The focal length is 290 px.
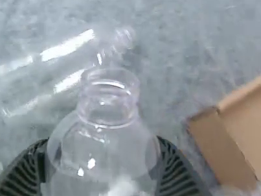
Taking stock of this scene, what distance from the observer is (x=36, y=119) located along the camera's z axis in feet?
0.697

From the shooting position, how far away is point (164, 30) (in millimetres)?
256

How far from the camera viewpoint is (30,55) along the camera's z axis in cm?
22.4

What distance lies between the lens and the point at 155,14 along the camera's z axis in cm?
25.8

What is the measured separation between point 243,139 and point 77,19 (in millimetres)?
173

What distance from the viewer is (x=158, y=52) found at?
0.250 metres

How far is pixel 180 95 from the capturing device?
244 mm

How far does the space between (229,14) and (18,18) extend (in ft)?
0.617

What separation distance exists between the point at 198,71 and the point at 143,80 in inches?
1.98

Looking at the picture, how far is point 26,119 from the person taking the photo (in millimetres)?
211

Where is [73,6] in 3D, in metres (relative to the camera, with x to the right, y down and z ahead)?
(-0.047, -0.076, 0.242)

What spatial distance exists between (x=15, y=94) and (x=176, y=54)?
0.444 feet

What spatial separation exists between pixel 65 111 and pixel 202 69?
0.402 feet

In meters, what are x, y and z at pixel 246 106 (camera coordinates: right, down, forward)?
(0.103, 0.008, 0.267)

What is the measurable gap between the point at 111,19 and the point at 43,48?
0.063 metres

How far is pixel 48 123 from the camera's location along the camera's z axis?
0.213 meters

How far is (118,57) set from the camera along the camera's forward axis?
0.240 m

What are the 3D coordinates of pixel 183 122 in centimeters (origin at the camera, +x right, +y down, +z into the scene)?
(4.3, 2.0, 23.9)
